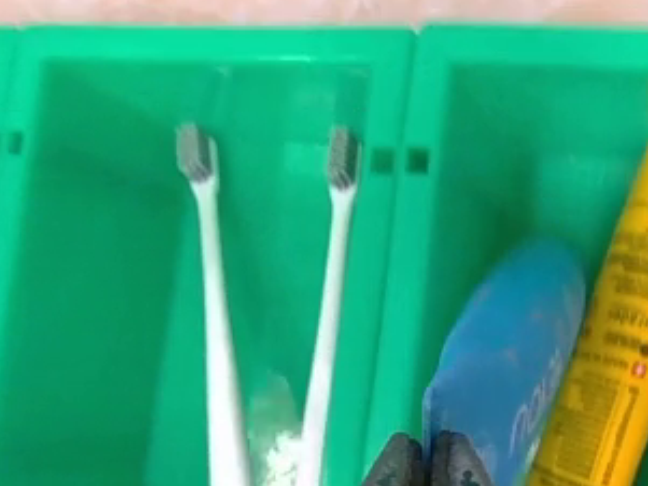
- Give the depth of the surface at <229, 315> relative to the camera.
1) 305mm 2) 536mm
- 1)
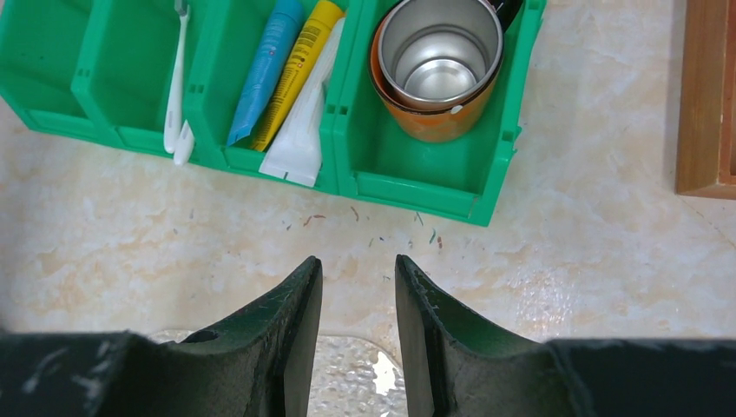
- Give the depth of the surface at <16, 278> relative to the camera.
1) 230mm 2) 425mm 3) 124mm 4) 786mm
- 2)
